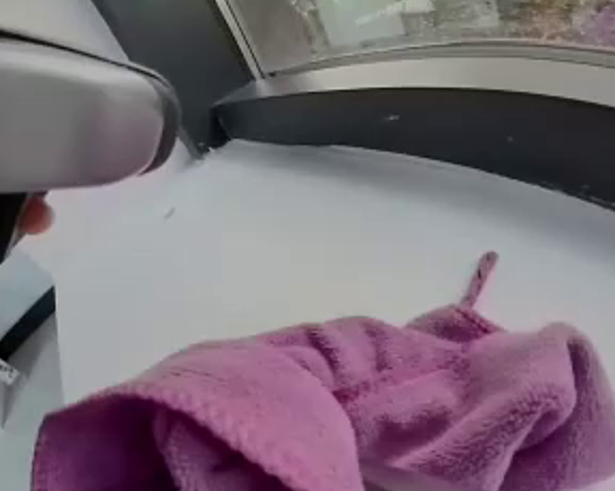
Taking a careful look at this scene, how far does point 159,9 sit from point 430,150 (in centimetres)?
33.9

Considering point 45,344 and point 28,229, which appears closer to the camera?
point 28,229

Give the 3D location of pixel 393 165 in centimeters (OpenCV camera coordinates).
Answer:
(6.2, -5.8, 23.0)

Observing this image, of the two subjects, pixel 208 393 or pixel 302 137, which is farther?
pixel 302 137

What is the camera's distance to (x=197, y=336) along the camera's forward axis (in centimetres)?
18.1

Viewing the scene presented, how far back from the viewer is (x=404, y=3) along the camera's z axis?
0.244 m

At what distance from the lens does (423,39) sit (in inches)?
9.73

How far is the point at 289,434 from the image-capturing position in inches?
2.36

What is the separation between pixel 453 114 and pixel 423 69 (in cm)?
5.2

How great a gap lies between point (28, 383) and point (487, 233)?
1.462 metres

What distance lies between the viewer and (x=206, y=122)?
0.392 m

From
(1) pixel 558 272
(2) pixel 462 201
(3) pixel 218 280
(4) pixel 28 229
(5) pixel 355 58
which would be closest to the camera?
(4) pixel 28 229

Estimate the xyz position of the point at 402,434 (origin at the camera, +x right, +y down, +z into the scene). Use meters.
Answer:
(0.034, 0.064, 0.098)

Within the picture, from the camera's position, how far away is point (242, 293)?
7.64 inches

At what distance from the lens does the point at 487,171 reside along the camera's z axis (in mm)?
183

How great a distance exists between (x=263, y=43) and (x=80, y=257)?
363 mm

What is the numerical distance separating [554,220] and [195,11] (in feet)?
1.368

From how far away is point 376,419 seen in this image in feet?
0.327

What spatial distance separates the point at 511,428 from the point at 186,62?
440 millimetres

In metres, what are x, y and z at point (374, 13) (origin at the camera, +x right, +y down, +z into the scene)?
(0.063, -0.215, 0.271)

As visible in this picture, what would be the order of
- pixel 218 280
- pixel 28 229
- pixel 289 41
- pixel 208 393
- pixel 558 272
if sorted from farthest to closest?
pixel 289 41 → pixel 218 280 → pixel 558 272 → pixel 28 229 → pixel 208 393

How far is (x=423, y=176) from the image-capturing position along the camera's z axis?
8.15 inches

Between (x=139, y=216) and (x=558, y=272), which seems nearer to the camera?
(x=558, y=272)
